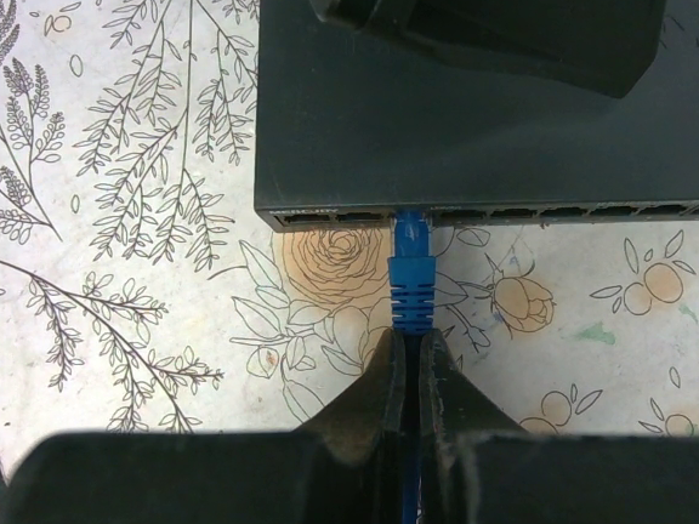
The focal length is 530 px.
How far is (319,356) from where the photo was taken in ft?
0.508

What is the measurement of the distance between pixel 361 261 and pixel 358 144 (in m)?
0.037

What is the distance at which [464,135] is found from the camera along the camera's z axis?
0.136 metres

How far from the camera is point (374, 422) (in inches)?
3.19

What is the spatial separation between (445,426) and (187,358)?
0.332 feet

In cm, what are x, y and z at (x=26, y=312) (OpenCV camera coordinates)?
(-9.5, 1.5, 16.7)

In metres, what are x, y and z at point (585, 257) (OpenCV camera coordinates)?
(0.072, -0.001, 0.153)

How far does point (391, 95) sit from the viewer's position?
140 millimetres

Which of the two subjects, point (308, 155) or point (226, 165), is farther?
point (226, 165)

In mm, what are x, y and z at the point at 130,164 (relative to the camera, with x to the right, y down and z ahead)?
(-67, -30, 174)

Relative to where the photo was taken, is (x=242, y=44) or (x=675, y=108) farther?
(x=242, y=44)

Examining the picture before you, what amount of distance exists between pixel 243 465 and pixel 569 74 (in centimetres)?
10.5

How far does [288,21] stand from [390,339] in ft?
0.294

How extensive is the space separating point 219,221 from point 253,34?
0.212 ft

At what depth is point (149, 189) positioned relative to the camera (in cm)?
17.1

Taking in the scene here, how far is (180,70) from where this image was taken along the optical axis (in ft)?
0.589

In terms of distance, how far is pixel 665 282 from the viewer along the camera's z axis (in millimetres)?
149

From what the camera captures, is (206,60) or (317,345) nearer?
(317,345)

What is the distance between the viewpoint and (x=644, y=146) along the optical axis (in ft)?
0.432

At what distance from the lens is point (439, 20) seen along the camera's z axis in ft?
0.277

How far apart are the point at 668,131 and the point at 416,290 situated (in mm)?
80
